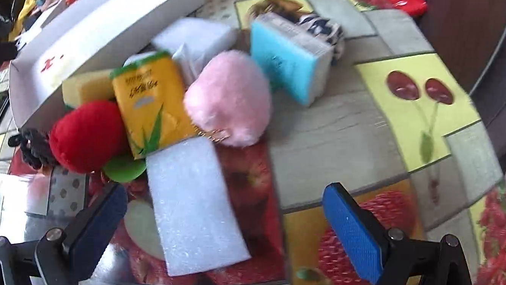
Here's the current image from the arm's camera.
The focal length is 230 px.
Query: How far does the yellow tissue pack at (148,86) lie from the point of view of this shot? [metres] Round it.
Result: 0.16
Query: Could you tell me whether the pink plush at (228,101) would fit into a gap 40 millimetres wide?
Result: No
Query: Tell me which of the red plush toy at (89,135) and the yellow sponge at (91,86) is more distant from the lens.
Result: yellow sponge
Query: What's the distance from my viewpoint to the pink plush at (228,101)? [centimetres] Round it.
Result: 14
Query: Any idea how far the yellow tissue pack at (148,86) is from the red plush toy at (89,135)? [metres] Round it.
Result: 0.06
